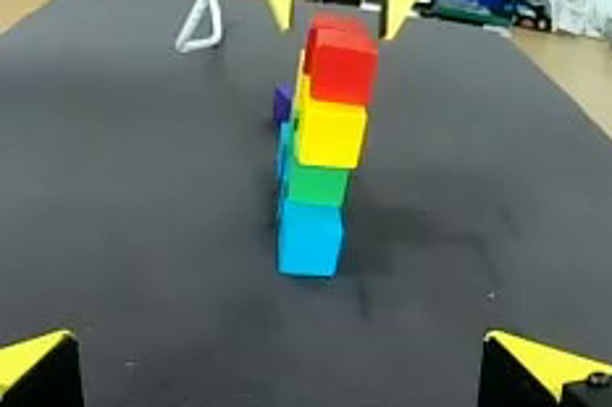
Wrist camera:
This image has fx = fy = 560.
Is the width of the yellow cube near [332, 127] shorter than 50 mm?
yes
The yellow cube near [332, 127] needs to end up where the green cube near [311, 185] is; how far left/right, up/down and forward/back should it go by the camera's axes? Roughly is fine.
left: 10 mm, down: 30 mm, forward: 11 mm
